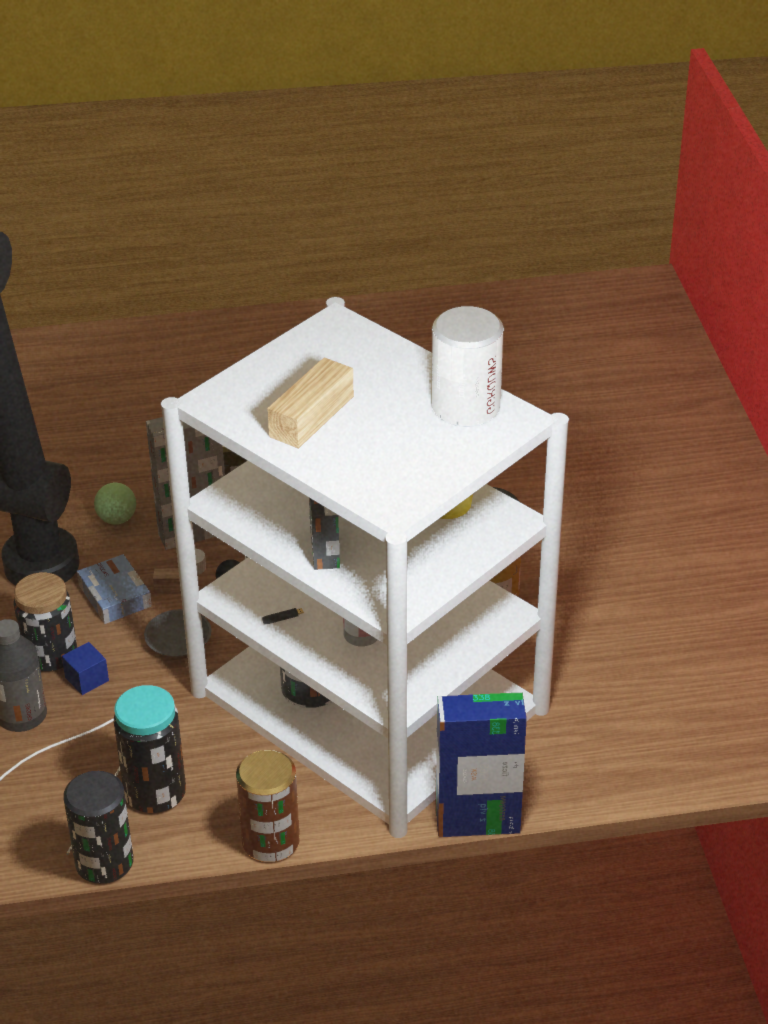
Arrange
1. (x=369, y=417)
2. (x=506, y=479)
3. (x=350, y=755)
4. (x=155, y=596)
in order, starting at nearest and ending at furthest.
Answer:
(x=369, y=417) < (x=350, y=755) < (x=155, y=596) < (x=506, y=479)

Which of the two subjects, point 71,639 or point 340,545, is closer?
point 340,545

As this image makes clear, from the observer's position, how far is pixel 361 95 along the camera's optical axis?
536.9 cm

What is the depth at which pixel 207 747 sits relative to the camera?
7.691ft

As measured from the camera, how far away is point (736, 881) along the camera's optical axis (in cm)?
316.0

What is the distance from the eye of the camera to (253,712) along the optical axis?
93.13 inches

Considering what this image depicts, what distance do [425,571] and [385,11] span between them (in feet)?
11.38

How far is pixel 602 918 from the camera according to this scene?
3.23 meters

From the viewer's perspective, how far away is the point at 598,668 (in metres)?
2.44

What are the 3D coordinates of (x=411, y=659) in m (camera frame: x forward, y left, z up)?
(2.228, -0.031, -0.168)

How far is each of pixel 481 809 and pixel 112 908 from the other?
4.061 ft

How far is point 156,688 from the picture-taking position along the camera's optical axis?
221.5 centimetres

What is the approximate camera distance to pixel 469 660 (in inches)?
87.64

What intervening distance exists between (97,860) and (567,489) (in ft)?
2.93

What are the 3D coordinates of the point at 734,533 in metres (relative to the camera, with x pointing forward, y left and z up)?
(2.631, -0.472, -0.029)

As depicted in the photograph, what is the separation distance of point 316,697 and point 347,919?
3.260 feet

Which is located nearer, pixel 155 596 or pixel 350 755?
pixel 350 755
